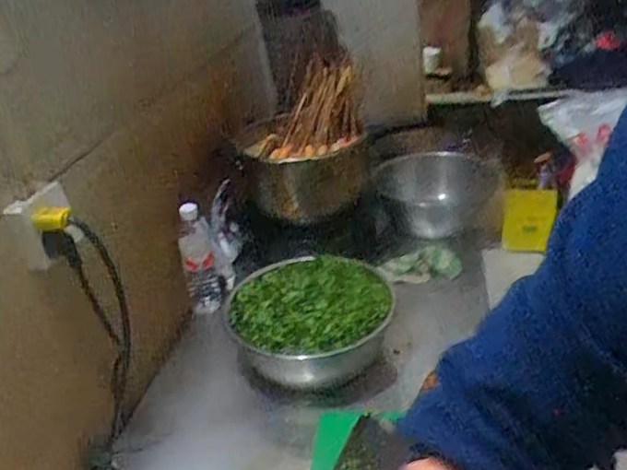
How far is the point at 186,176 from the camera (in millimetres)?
1096

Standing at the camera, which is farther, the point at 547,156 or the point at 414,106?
the point at 547,156

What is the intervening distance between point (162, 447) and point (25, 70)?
0.605 metres

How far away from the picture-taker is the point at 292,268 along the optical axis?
108.9cm

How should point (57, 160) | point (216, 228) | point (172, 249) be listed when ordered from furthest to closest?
1. point (216, 228)
2. point (172, 249)
3. point (57, 160)

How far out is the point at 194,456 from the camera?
34.57 inches

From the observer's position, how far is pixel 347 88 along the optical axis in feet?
4.221

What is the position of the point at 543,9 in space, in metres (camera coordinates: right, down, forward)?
(0.922, -0.903, 2.336)

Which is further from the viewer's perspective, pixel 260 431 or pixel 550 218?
pixel 550 218

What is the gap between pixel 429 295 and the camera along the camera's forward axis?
1.229m

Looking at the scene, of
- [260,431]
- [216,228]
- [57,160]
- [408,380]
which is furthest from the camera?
[216,228]

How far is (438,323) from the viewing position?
1.265 metres

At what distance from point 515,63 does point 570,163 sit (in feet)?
1.953

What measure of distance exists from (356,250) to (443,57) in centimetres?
75.1

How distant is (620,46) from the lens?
2.491 meters

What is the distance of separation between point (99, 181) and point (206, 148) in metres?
0.250

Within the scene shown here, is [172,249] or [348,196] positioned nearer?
[172,249]

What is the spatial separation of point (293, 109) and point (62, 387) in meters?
0.711

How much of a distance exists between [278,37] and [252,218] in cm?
40.1

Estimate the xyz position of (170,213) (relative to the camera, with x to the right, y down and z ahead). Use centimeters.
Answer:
(-27.0, -4.1, 110.0)

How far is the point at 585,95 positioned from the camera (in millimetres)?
2457

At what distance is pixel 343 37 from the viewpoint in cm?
129.5

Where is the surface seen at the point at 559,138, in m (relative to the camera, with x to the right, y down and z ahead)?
(1.056, -0.414, 2.506)
